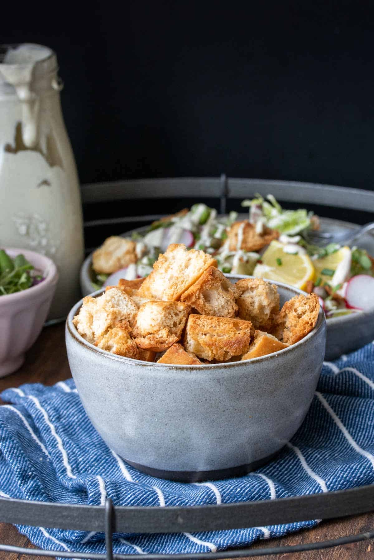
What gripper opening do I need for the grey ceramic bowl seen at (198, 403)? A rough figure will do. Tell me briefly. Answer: Edge to edge, the grey ceramic bowl seen at (198, 403) spans 0.11m.
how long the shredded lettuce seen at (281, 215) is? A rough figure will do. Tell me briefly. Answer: The estimate for the length of the shredded lettuce seen at (281, 215) is 0.06m.
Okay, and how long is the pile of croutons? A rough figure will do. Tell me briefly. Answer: Physically, the pile of croutons is about 0.12m in length.
